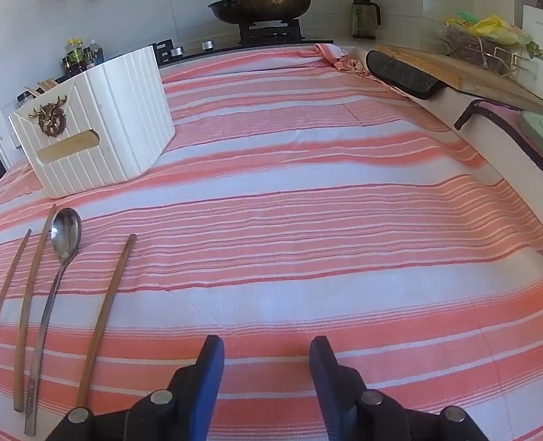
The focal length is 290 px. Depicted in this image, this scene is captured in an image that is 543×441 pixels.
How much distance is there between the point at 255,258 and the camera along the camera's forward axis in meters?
0.165

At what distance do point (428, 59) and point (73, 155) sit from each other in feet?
1.585

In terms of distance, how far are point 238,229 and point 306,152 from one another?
0.364 ft

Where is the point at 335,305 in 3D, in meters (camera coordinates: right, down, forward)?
(0.032, 0.042, 0.135)

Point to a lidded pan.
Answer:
(265, 3)

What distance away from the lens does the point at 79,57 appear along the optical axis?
85.1 cm

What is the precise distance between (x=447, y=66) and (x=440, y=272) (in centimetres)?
33.4

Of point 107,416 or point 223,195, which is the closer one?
point 107,416

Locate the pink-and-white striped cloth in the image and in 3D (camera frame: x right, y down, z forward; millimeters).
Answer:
(363, 224), at (59, 2, 178)

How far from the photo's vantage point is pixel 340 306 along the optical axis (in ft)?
0.441

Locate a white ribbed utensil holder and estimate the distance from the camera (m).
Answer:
[99, 132], 0.224 m

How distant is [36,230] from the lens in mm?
226

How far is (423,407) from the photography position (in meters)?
0.089

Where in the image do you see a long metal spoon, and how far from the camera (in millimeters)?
(65, 232), 187 millimeters

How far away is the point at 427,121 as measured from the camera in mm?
305

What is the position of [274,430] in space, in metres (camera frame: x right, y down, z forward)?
(0.001, 0.083, 0.092)

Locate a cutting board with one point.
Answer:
(455,68)

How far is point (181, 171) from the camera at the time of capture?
0.839 ft

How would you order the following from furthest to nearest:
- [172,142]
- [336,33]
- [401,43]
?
[336,33]
[401,43]
[172,142]

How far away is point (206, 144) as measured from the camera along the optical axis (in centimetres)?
29.4

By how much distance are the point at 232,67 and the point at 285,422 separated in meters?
0.646

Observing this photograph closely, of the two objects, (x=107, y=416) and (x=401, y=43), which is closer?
(x=107, y=416)
